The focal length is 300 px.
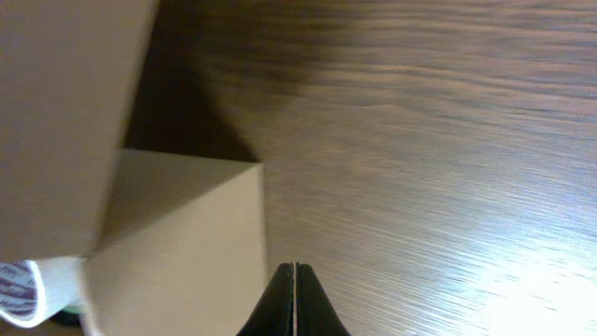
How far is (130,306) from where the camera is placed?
114mm

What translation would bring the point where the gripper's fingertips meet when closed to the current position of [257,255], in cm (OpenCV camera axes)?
(-2.2, 1.8, 8.5)

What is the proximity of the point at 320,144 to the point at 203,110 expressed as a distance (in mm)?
71

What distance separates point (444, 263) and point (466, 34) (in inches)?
4.02

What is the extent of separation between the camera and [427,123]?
13.0 cm

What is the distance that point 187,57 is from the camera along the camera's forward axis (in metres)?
0.17

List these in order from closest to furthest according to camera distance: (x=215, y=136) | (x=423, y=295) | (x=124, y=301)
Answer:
(x=124, y=301), (x=423, y=295), (x=215, y=136)

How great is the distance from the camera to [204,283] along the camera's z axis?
5.73 inches

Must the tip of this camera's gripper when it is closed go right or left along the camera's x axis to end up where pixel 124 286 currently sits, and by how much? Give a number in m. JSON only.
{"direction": "left", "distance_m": 0.063}

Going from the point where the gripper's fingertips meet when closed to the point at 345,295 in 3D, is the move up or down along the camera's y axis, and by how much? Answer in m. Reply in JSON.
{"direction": "down", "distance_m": 0.038}

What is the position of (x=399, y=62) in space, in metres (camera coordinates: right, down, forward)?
(0.044, -0.044, 0.128)

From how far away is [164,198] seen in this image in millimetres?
132

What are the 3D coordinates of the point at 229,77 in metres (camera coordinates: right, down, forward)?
(-0.035, -0.048, 0.161)

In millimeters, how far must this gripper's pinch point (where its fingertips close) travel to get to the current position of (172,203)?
64

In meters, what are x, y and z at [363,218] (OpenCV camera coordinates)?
(0.034, 0.026, 0.154)

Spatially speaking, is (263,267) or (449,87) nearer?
(449,87)

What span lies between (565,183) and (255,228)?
14.3cm

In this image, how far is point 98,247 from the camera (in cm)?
10.2

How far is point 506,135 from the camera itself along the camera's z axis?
12.1cm

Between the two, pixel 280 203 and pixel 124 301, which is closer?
pixel 124 301

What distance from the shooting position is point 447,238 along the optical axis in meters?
0.14

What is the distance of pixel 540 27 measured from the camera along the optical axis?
0.352 feet

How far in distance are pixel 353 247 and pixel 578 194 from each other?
9.7 cm

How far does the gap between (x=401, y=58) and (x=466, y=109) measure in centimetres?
3.4

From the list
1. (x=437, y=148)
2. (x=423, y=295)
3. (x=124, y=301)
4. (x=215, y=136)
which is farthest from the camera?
(x=215, y=136)

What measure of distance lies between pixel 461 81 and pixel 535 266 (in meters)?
0.09
